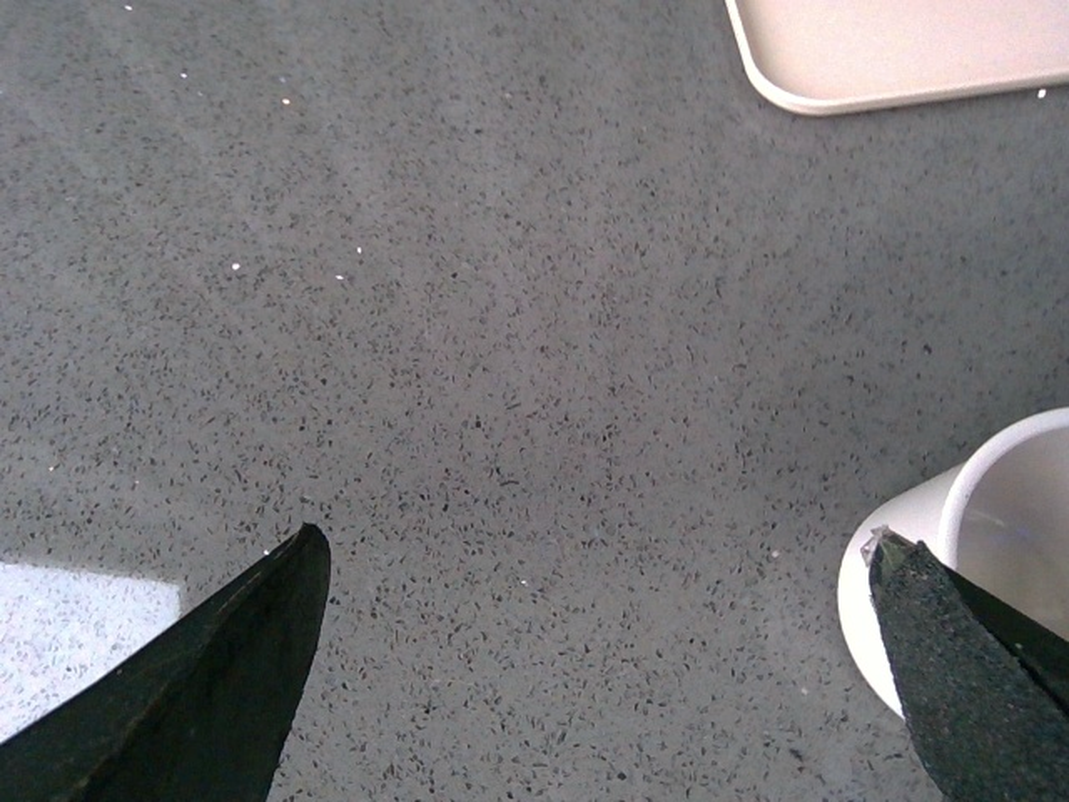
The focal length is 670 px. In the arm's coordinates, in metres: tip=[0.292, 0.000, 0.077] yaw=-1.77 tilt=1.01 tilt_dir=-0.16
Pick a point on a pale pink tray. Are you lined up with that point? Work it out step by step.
Pale pink tray: pixel (819, 57)
Spot straight below the gripper: (577, 669)
Offset right in the picture ≈ 0.124 m
Offset up in the picture ≈ 0.276 m
Picture right, in the arm's axes = (cos(yaw), sin(yaw)) = (cos(-1.77), sin(-1.77)) = (-0.198, -0.980)
Picture up, in the arm's axes = (-sin(yaw), cos(yaw)) = (0.980, -0.198)
Move = offset right · picture right + offset up · picture up = 0.124 · (-0.198, -0.980) + 0.276 · (0.980, -0.198) = (0.246, -0.176) m
Target = tip + move = (0.292, 0.000) + (0.246, -0.176) = (0.538, -0.176) m
Distance to move = √(0.246² + (-0.176)²) = 0.302 m
Lined up (within 0.02 m)? 0.302 ≥ 0.02, so no
